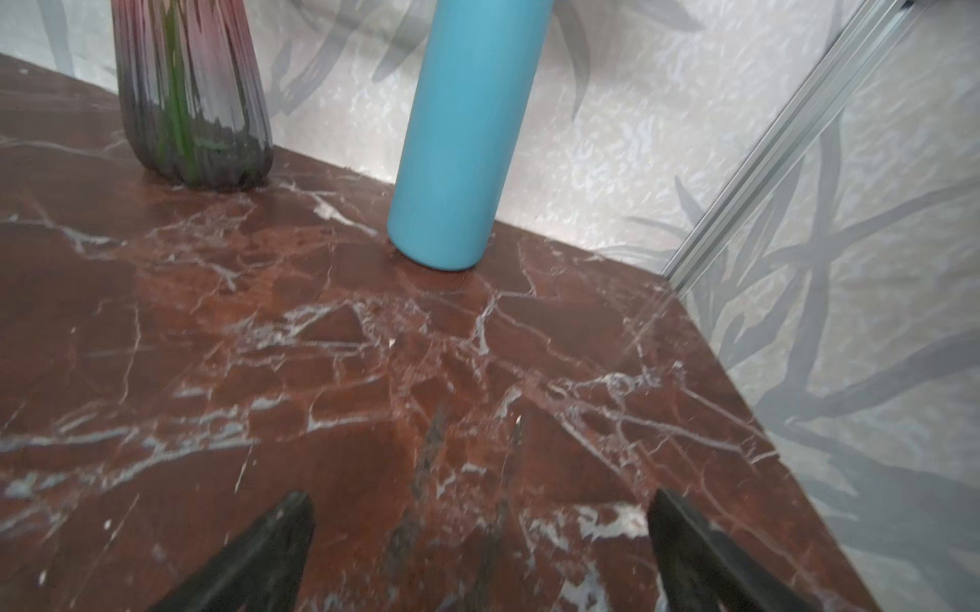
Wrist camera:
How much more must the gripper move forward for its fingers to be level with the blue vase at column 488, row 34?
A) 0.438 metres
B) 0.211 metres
B

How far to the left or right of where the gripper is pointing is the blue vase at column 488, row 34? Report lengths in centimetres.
1.0 centimetres right

